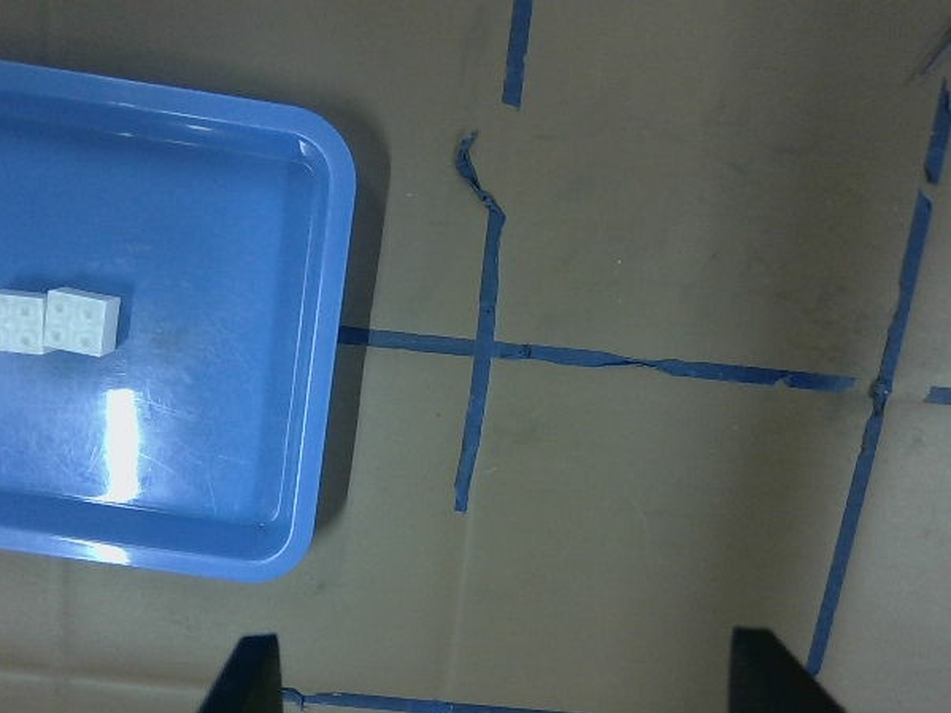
**Question:** L/R offset to the block at <81, 318> from the tips, in cm? Round it. Spell it out.
**Answer:** Left twenty-one centimetres

**Question:** how far ahead of the gripper tips is the block at <81, 318> along its axis
I need it in cm. Round it. Spell it out.
**Answer:** Twenty-five centimetres

**Question:** Vertical misalignment, gripper frame, to the block at <81, 318>: how much and which way, in cm? Round it. Spell it out.
**Answer:** Up six centimetres

